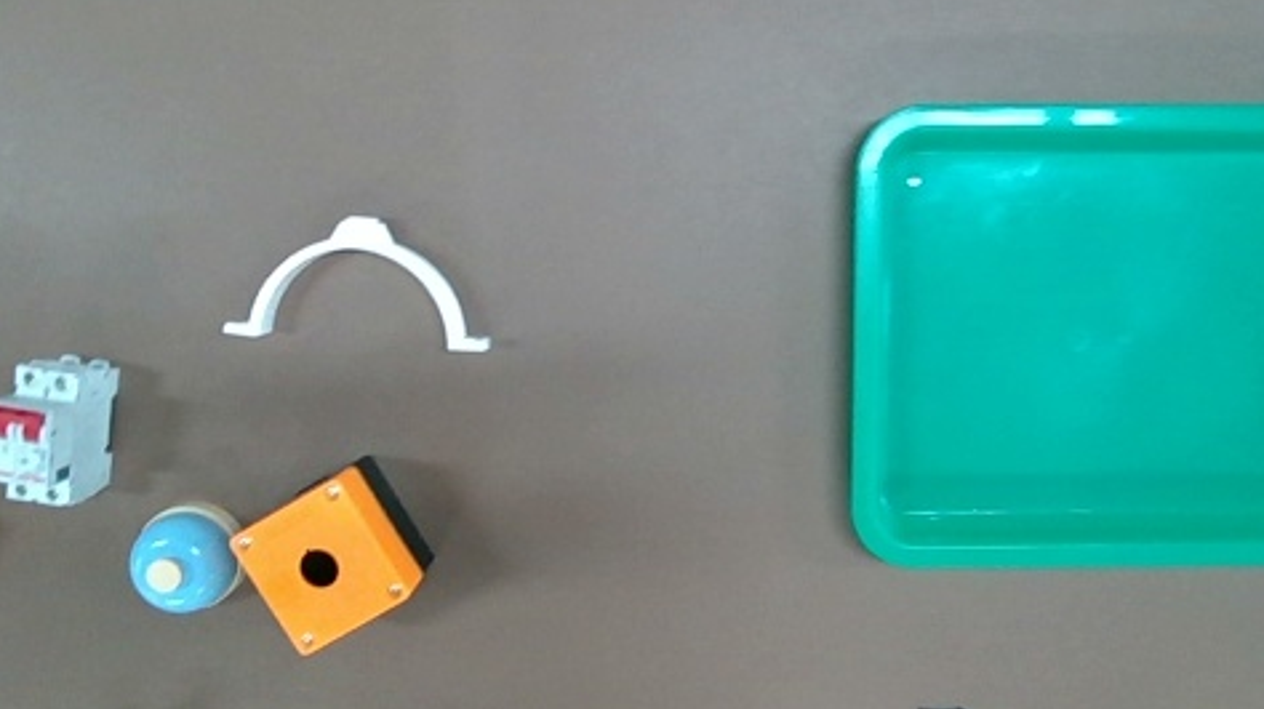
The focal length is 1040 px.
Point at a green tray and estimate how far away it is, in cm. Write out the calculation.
Position in the image: (1145, 326)
Opposite edges: (1150, 107), (1150, 563)
Apparent size = 563 − 107 = 456 px
Real size ≈ 25.9 cm
Distance = focal length × real size / apparent size = 1040 × 25.9 / 456 = 59.1 cm
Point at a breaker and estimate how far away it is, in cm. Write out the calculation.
Position in the image: (49, 430)
Opposite edges: (41, 501), (53, 361)
Apparent size = √((53 − 41)² + (501 − 361)²) = 141 px
Real size ≈ 7.8 cm
Distance = focal length × real size / apparent size = 1040 × 7.8 / 141 = 57.5 cm
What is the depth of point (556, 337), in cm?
61.0
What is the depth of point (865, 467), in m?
0.59
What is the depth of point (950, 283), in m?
0.60
